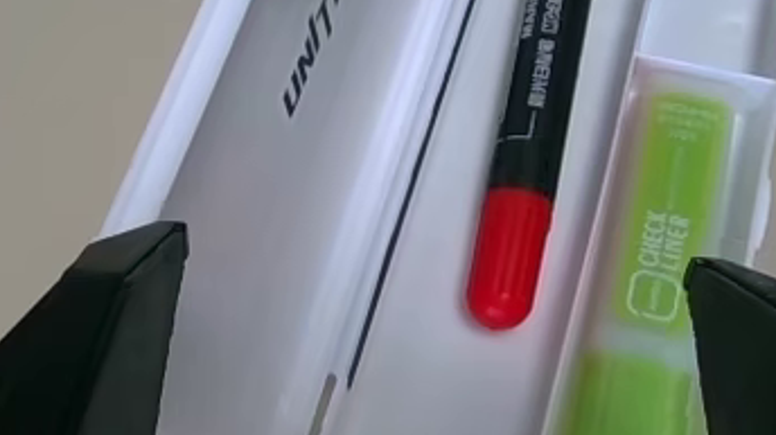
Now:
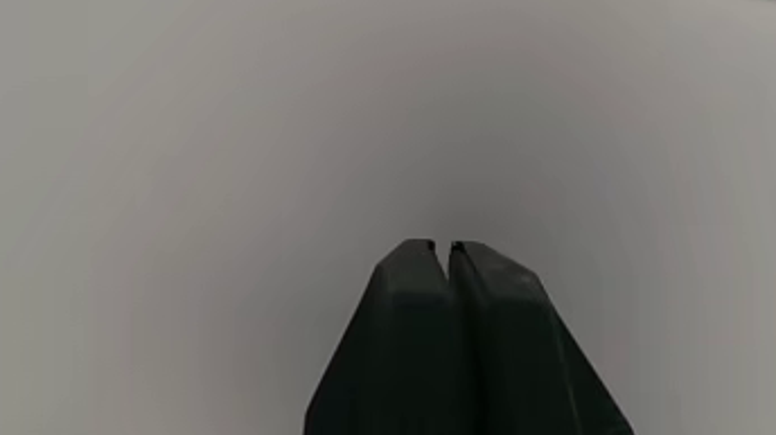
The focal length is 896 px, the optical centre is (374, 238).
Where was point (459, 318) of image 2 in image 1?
out of view
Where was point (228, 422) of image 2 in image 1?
out of view
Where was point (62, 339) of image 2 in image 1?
out of view
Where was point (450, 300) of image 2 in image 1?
out of view
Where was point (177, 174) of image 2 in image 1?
out of view
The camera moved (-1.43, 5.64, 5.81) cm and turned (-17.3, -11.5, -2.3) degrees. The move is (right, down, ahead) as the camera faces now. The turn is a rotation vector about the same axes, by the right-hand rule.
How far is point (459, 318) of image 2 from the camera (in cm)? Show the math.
In image 1: out of view, so can't triangulate
Estimated depth ≈ 10.0 cm
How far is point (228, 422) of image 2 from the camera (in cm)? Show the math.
In image 1: out of view, so can't triangulate
Estimated depth ≈ 16.6 cm
